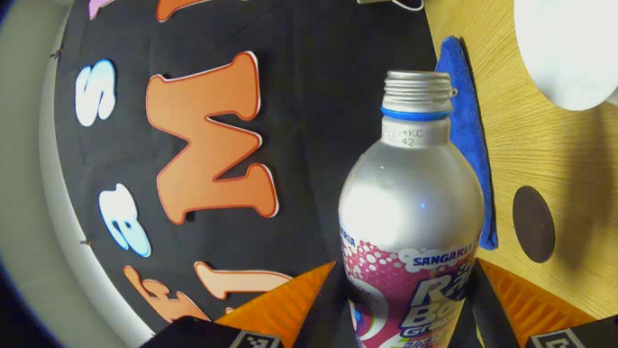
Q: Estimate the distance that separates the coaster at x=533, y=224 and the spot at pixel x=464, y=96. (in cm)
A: Best guess: 22.4 cm.
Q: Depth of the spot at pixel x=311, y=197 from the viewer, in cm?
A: 56.1 cm or so.
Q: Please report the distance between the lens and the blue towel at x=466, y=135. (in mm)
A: Around 348 mm.
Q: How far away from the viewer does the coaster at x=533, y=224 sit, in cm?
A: It's 21.7 cm away.
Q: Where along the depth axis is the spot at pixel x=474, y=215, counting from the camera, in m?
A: About 0.090 m.
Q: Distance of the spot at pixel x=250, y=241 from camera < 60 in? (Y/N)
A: Y
